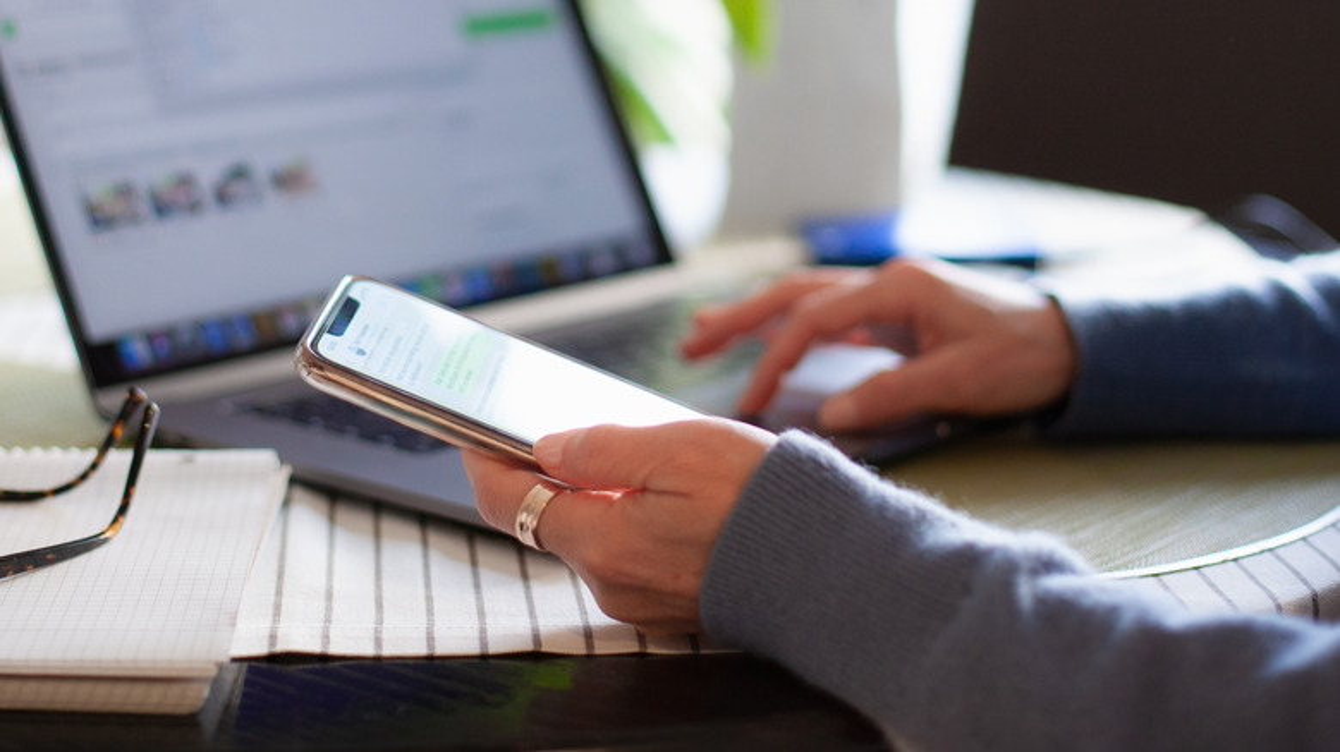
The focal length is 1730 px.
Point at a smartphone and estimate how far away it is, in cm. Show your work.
Pixel: (462, 373)
Edge pixels: (304, 335), (700, 414)
Size in pixels = √((700 − 304)² + (414 − 335)²) = 404 px
True size ≈ 12.5 cm
Depth = focal length × true size / size in pixels = 1730 × 12.5 / 404 = 53.5 cm
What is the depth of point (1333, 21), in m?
0.792
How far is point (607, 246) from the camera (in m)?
0.800
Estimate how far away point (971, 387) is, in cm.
65.3
